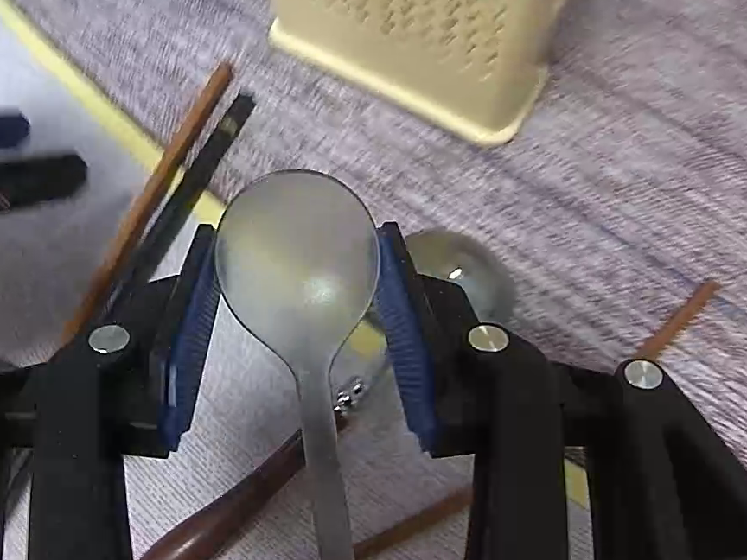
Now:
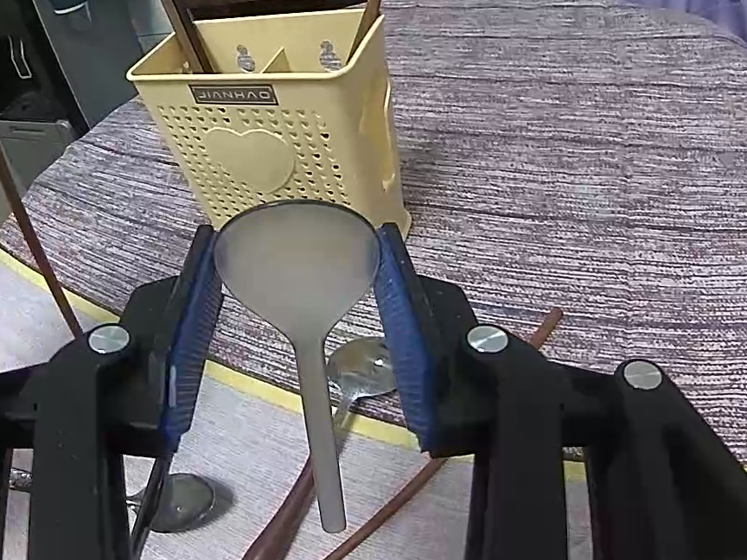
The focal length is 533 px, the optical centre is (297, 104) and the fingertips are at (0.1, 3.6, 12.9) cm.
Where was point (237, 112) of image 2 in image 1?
out of view
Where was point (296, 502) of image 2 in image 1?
[271, 479]
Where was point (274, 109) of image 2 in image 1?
out of view
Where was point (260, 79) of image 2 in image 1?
out of view
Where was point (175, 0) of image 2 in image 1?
out of view
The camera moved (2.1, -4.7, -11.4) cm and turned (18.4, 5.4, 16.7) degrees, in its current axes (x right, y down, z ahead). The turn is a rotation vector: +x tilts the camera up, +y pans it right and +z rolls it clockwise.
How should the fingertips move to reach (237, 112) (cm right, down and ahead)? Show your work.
In image 1: out of view, so can't triangulate
Depth by eye ≈ 28.1 cm
Right of the camera = (x - centre x) * depth / focal length = (237 - 297) * 28.1 / 533 = -3.2 cm
Down from the camera = (y - centre y) * depth / focal length = (112 - 104) * 28.1 / 533 = 0.4 cm
From the fingertips = (right, down, depth) - fingertips = (-3.2, 0.4, 28.1) - (0.1, 3.6, 12.9) = (-3.3, -3.2, 15.2) cm
Between the fingers? no
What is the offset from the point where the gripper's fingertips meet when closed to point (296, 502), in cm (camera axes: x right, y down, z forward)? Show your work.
In image 1: (271, 479)
Lens distortion: too large to triangulate
Depth by eye ≈ 20.2 cm
Right of the camera ≈ 0.0 cm
Down from the camera ≈ 19.0 cm
From the fingertips = (right, down, depth) - fingertips = (0.0, 19.0, 20.2) - (0.1, 3.6, 12.9) = (-0.1, 15.4, 7.3) cm
Between the fingers? no
